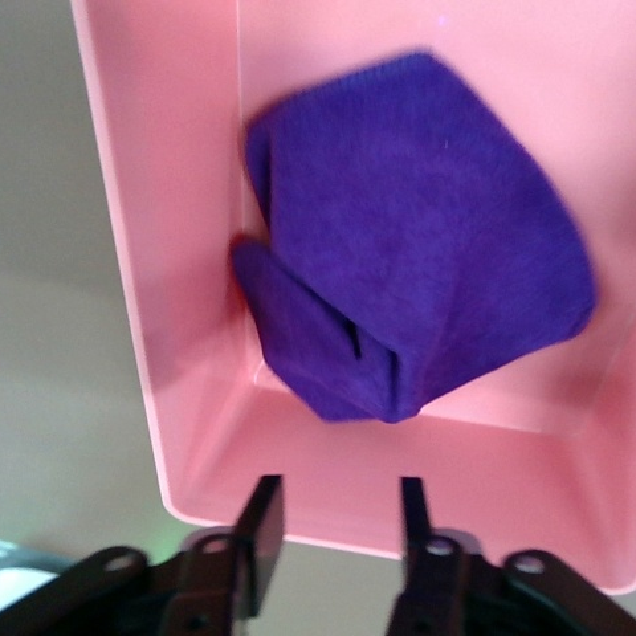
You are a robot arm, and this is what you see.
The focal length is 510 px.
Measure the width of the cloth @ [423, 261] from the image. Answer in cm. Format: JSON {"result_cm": 16.4}
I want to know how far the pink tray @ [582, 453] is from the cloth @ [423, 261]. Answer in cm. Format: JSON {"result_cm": 17.9}
